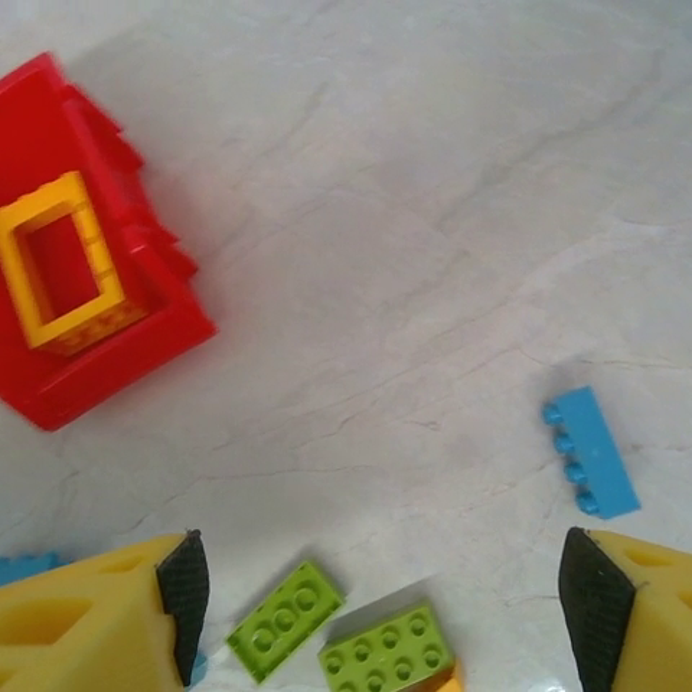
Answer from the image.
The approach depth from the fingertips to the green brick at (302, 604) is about 14.7 centimeters.
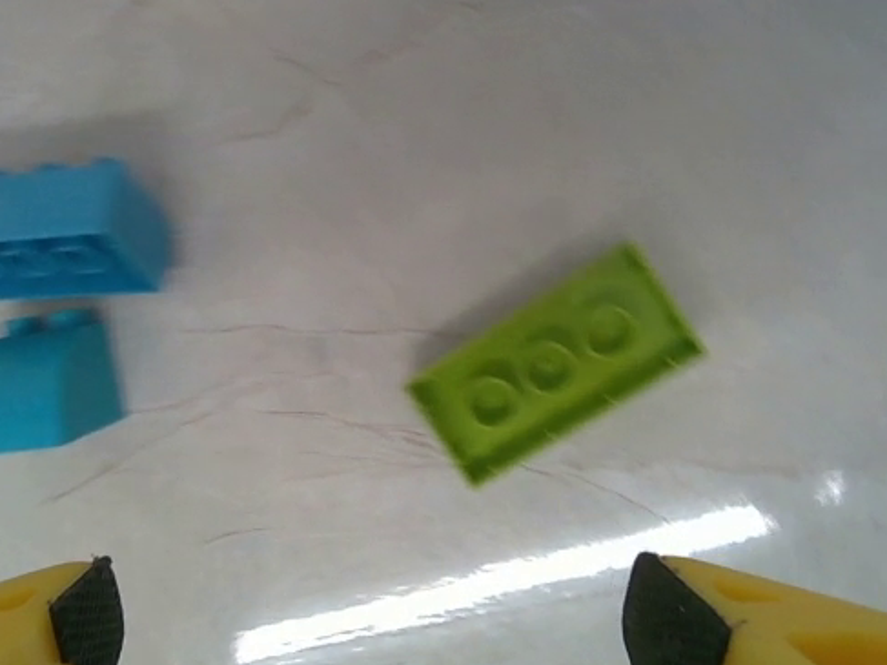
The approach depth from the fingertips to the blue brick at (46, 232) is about 9.1 centimeters.
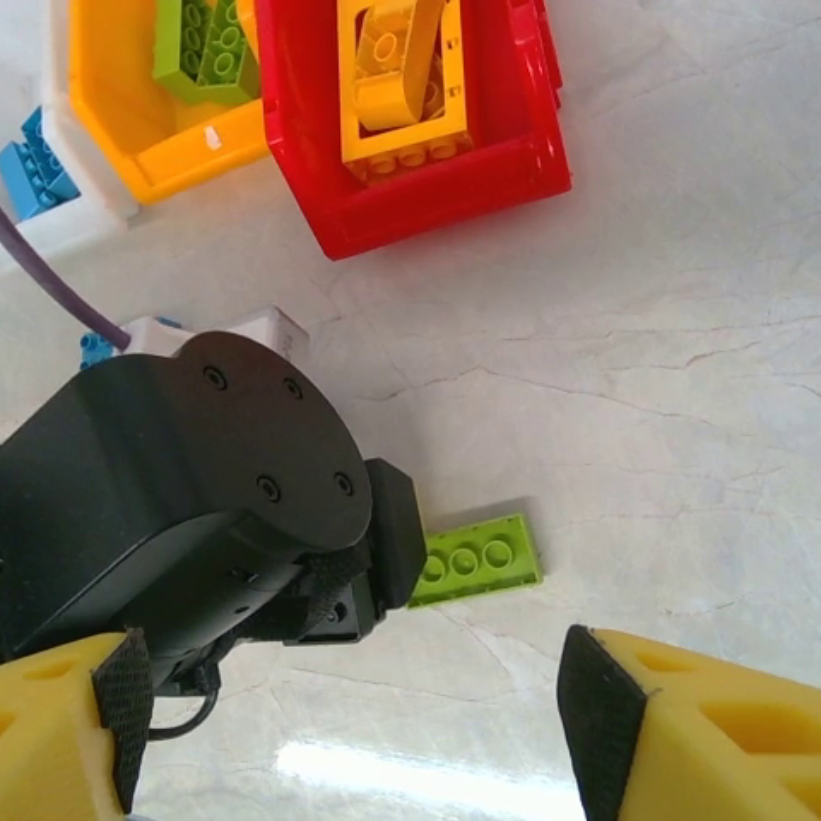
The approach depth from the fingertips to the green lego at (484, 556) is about 17.5 centimeters.
